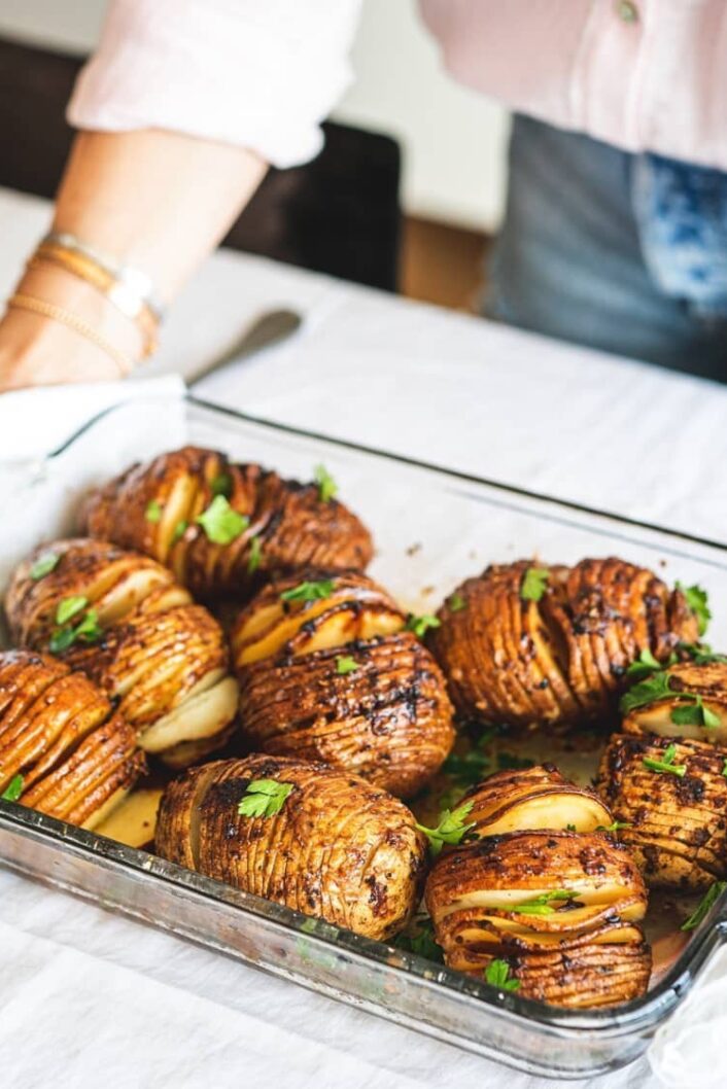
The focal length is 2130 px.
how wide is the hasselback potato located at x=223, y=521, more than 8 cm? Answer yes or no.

No.

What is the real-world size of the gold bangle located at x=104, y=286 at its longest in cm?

I'd say 6.0 cm.

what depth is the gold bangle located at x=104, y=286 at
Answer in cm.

Looks like 83.0 cm.

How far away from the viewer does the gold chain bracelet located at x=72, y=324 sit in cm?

Approximately 82.1 cm.

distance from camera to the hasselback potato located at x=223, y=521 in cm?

76.8 cm from the camera.

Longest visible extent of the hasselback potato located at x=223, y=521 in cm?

About 10.4 cm.

